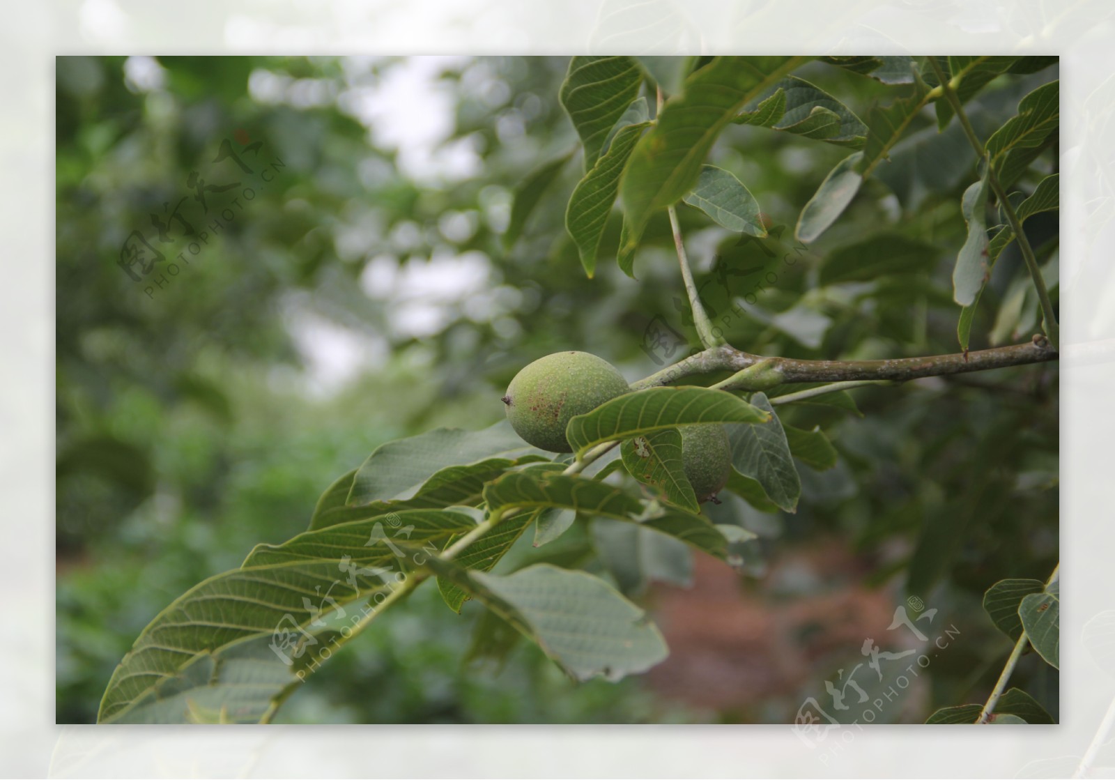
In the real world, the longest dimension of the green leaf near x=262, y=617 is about 12.7 centimeters.
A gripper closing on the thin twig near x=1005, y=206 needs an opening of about 0.4 centimeters.
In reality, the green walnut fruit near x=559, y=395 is 3.8 centimeters wide.
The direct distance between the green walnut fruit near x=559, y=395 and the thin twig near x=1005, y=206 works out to 18.1 centimeters.
